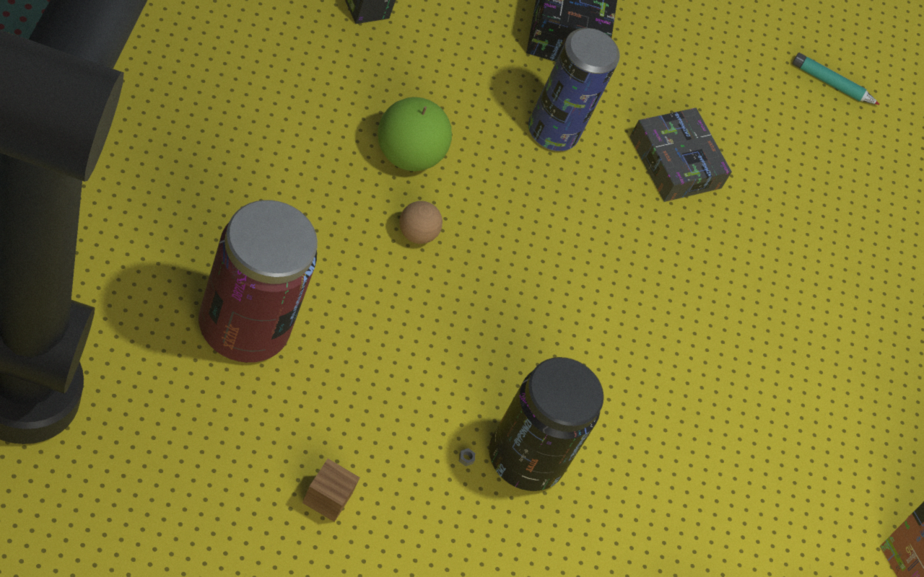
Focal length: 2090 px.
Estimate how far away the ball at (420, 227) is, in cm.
189.6
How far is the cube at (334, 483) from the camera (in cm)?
179.7
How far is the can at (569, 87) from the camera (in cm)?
197.6
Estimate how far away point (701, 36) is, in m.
2.170
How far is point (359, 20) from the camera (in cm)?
205.7
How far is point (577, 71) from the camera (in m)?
1.936
